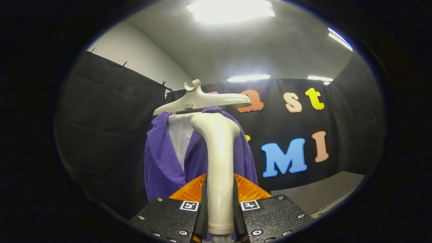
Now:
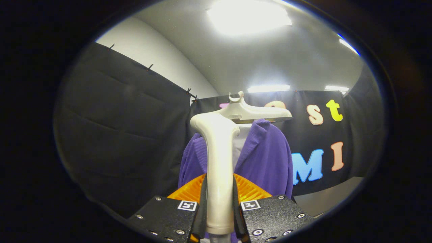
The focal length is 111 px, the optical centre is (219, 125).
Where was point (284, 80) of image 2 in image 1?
[261, 70]
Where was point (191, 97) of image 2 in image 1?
[166, 90]
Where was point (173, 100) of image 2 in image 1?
[147, 95]
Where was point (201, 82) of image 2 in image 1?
[178, 74]
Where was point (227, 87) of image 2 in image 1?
[205, 78]
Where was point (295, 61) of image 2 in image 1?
[275, 51]
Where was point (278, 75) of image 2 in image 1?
[258, 65]
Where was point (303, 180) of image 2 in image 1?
[283, 171]
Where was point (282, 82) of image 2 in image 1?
[259, 72]
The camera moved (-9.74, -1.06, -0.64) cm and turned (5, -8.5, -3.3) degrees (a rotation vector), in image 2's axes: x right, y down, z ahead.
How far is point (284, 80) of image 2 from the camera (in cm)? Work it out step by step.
Same point in image 1: (261, 70)
Lens distortion: too large to triangulate
Depth ~ 231.6 cm
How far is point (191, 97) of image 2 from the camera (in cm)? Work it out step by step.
Same point in image 1: (166, 90)
Lens distortion: too large to triangulate
Depth ~ 140.1 cm
